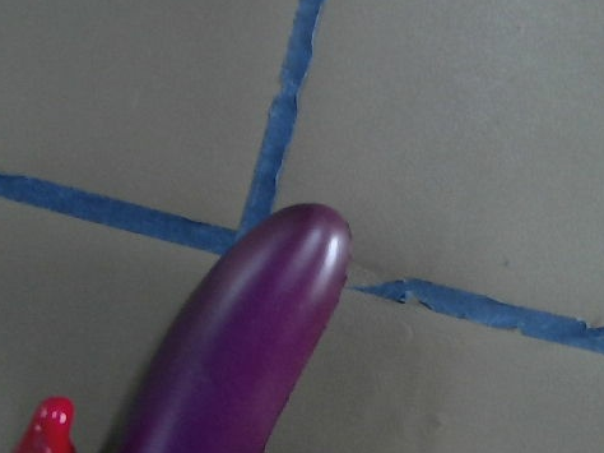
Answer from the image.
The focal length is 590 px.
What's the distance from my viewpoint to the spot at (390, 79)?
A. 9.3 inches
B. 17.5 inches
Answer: A. 9.3 inches
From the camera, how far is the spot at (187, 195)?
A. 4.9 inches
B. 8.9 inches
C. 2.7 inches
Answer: B. 8.9 inches
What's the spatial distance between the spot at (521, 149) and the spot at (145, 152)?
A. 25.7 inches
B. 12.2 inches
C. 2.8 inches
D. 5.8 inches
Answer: D. 5.8 inches
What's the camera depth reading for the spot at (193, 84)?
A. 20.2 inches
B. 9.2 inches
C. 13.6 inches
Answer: B. 9.2 inches
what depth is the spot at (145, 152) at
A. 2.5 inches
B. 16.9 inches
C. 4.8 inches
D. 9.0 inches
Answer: D. 9.0 inches
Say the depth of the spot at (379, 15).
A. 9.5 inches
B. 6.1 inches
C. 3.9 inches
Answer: A. 9.5 inches
